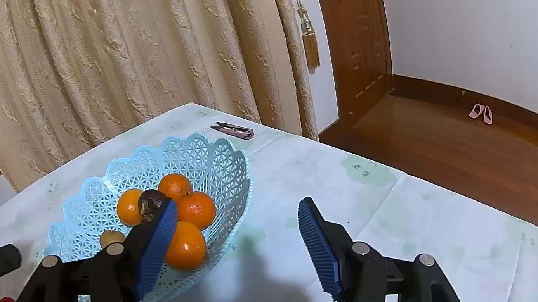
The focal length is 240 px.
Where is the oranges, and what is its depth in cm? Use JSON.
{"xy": [195, 210], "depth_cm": 19.8}
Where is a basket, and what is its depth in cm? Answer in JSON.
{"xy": [199, 156], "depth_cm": 26.4}
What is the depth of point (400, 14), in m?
1.488
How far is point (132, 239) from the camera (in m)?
0.080
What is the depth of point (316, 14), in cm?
113.4
